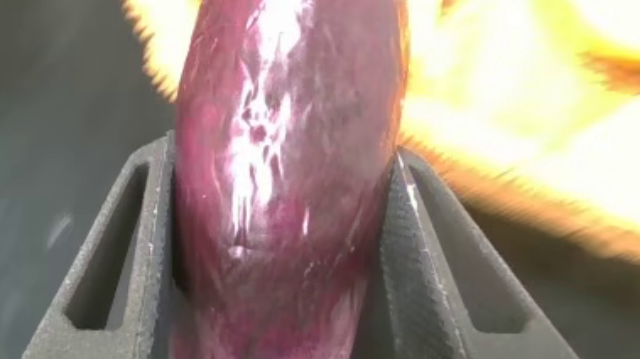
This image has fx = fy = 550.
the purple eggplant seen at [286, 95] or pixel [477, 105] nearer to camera purple eggplant seen at [286, 95]
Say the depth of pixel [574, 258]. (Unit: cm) 25.8
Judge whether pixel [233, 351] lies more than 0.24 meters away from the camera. Nope.
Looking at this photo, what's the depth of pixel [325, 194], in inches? 3.9
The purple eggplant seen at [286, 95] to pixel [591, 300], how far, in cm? 21.5
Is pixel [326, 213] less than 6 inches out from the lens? Yep.
